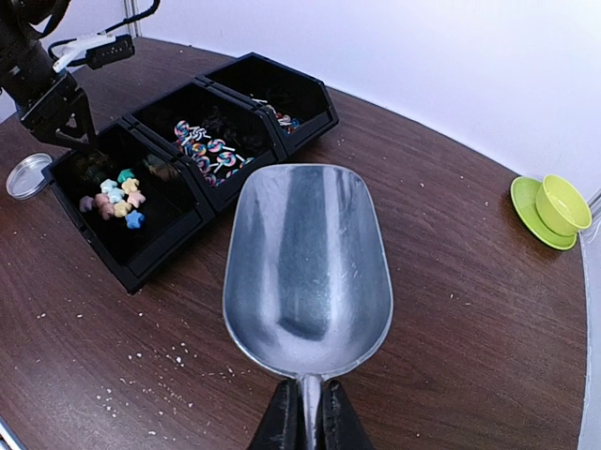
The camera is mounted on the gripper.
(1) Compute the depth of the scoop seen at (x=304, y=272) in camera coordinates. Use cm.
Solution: 13.6 centimeters
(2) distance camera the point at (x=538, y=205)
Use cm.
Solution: 41.9 centimeters
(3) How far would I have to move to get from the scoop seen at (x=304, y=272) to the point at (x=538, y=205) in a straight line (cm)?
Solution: 47.5 centimeters
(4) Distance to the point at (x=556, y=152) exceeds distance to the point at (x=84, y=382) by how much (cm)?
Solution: 22.2 centimeters
